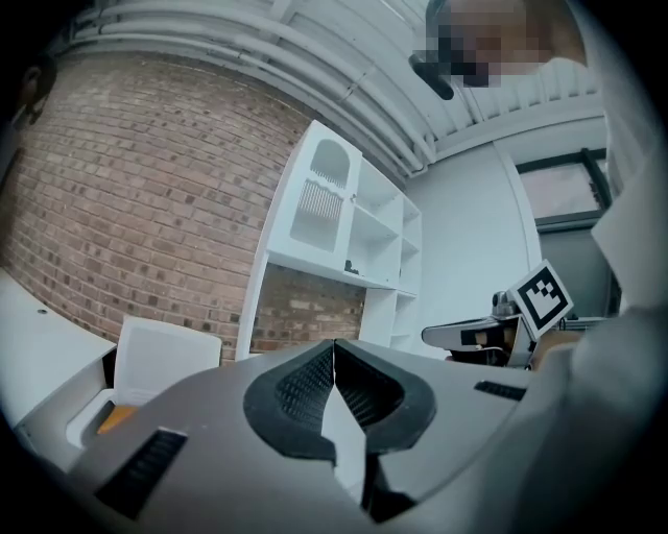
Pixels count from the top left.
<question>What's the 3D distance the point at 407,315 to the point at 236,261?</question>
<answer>42.3 inches</answer>
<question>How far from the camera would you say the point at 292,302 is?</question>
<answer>32.1 inches</answer>
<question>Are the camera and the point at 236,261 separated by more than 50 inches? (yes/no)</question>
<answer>no</answer>
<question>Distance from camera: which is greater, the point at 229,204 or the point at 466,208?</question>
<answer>the point at 466,208</answer>
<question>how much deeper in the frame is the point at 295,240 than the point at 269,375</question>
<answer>17.3 inches</answer>
